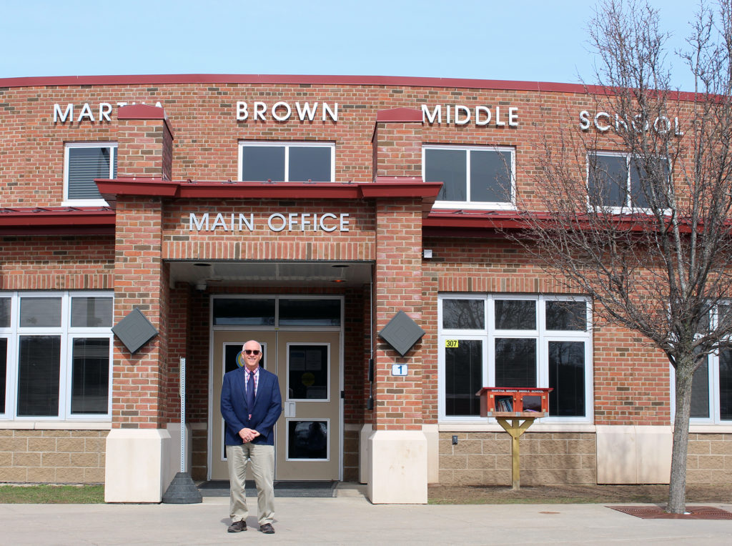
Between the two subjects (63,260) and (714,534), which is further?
(63,260)

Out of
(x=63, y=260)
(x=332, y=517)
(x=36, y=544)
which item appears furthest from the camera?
(x=63, y=260)

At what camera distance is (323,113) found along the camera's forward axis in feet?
49.2

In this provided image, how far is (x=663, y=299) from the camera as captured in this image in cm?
1034

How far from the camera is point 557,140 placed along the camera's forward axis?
14523mm

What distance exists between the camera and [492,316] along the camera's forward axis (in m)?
13.7

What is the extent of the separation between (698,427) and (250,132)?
28.4 ft

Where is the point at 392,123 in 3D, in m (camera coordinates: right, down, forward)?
(0.34, -1.98, 11.69)

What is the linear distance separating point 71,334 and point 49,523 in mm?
5045

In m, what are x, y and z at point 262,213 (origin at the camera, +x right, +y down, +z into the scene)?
(-1.34, -0.77, 11.48)

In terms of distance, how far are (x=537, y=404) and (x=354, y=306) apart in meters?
3.42

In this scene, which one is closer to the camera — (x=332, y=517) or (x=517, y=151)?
(x=332, y=517)

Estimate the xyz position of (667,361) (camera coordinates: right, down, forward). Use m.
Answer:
(4.70, 1.38, 13.82)

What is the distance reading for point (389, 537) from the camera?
8.27 m

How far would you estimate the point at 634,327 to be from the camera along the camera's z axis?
410 inches

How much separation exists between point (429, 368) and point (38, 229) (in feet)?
20.6

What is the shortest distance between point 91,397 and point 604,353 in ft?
26.0

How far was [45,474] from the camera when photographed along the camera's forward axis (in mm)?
13289

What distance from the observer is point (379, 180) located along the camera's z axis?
11.5 metres

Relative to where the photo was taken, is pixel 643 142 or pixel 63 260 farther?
pixel 63 260

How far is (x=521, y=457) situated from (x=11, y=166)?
9598 mm

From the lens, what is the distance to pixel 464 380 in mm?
13625

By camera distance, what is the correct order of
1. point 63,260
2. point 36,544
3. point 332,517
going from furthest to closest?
point 63,260, point 332,517, point 36,544
